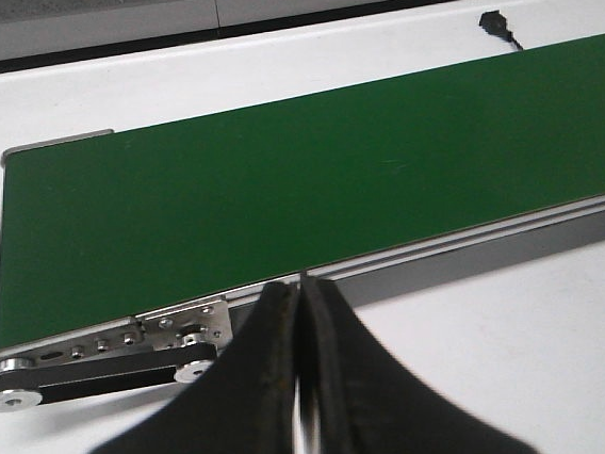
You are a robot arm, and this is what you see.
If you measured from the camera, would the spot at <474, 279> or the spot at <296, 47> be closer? the spot at <474, 279>
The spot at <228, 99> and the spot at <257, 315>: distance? around 440mm
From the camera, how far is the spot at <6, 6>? around 475mm
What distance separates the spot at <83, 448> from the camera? around 331mm
